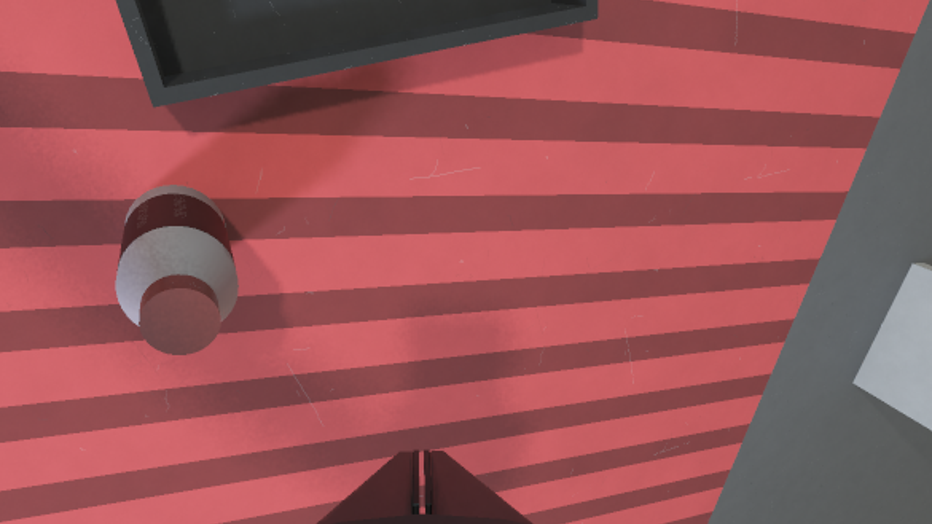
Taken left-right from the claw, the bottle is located 0.098 meters to the left.
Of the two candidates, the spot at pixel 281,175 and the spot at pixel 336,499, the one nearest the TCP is the spot at pixel 281,175.
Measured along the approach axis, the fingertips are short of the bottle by 0.086 meters.
